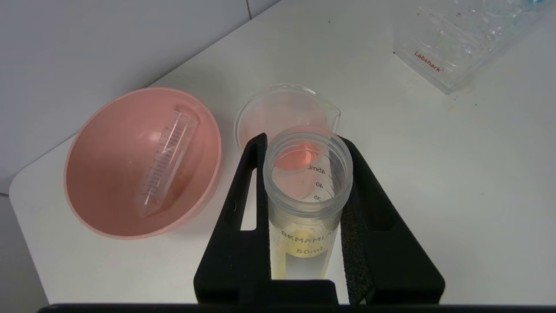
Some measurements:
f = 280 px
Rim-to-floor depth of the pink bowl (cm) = 7.0
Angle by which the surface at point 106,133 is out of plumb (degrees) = 21
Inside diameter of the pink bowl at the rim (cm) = 14.2
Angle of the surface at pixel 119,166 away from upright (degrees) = 30
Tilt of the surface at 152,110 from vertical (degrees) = 20
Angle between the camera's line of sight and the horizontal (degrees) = 69
